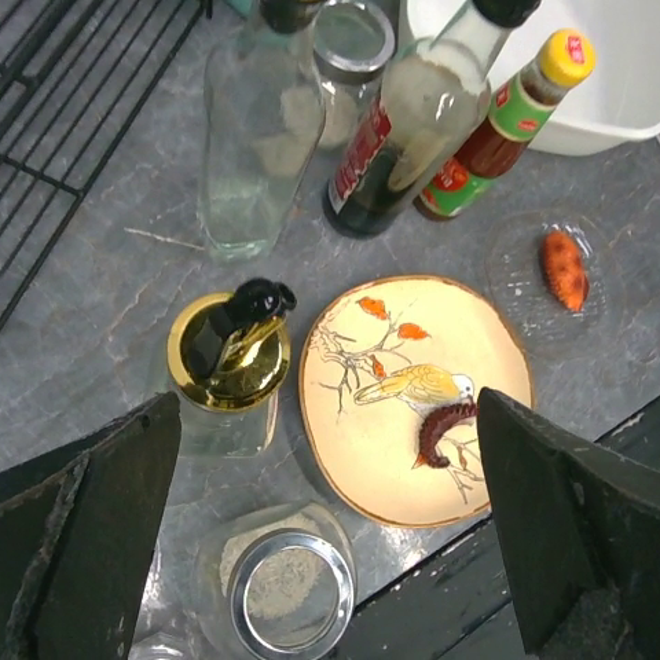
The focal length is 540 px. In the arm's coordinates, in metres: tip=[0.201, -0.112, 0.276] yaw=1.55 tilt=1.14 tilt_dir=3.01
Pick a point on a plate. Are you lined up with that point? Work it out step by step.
Plate: pixel (400, 347)
Going straight down, the gripper lands at: (245, 447)
Error right in the picture: about 0.122 m
Error up in the picture: about 0.082 m
Picture right, in the arm's axes = (cos(yaw), sin(yaw)) = (cos(1.55), sin(1.55)) = (0.021, 1.000)
Picture up, in the arm's axes = (-sin(yaw), cos(yaw)) = (-1.000, 0.021)
Move = error right * picture right + error up * picture up = 0.122 * (0.021, 1.000) + 0.082 * (-1.000, 0.021) = (-0.079, 0.124) m
Target = tip + move = (0.201, -0.112) + (-0.079, 0.124) = (0.122, 0.012) m
Distance to move = sqrt((-0.079)^2 + 0.124^2) = 0.147 m
Lined up (within 0.02 m)? 0.147 >= 0.02, so no
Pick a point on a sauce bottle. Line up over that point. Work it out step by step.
Sauce bottle: pixel (528, 96)
Going straight down, the gripper lands at: (245, 447)
Error right in the picture: about 0.158 m
Error up in the picture: about 0.213 m
Picture right, in the arm's axes = (cos(yaw), sin(yaw)) = (cos(1.55), sin(1.55)) = (0.021, 1.000)
Picture up, in the arm's axes = (-sin(yaw), cos(yaw)) = (-1.000, 0.021)
Move = error right * picture right + error up * picture up = 0.158 * (0.021, 1.000) + 0.213 * (-1.000, 0.021) = (-0.210, 0.162) m
Target = tip + move = (0.201, -0.112) + (-0.210, 0.162) = (-0.009, 0.050) m
Distance to move = sqrt((-0.210)^2 + 0.162^2) = 0.265 m
Lined up to begin with (within 0.02 m)? 0.265 >= 0.02, so no
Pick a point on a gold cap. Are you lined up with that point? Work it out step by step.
Gold cap: pixel (565, 58)
Going straight down, the gripper lands at: (245, 447)
Error right in the picture: about 0.163 m
Error up in the picture: about 0.217 m
Picture right, in the arm's axes = (cos(yaw), sin(yaw)) = (cos(1.55), sin(1.55)) = (0.021, 1.000)
Picture up, in the arm's axes = (-sin(yaw), cos(yaw)) = (-1.000, 0.021)
Move = error right * picture right + error up * picture up = 0.163 * (0.021, 1.000) + 0.217 * (-1.000, 0.021) = (-0.214, 0.168) m
Target = tip + move = (0.201, -0.112) + (-0.214, 0.168) = (-0.013, 0.056) m
Distance to move = sqrt((-0.214)^2 + 0.168^2) = 0.272 m
Lined up (within 0.02 m)? 0.272 >= 0.02, so no
